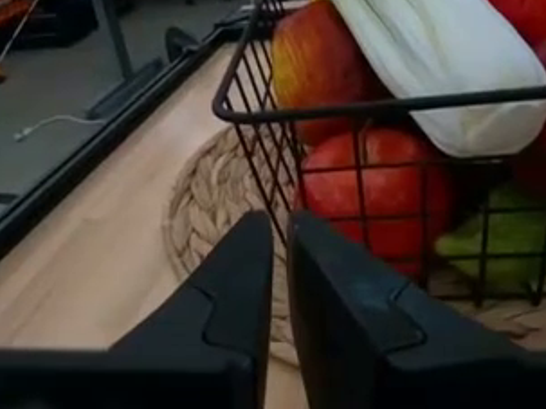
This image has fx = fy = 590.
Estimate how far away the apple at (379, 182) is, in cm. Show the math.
Real span ~ 7.0 cm
Edge pixels: (322, 144), (447, 229)
Span in pixels = sqrt((447 - 322)**2 + (229 - 144)**2) = 151 px
Distance from the camera = focal length * real span / span in pixels = 590 * 7.0 / 151 = 27.4 cm
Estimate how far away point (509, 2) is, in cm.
27.4
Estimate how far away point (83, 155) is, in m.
0.53
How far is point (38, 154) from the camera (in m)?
2.75
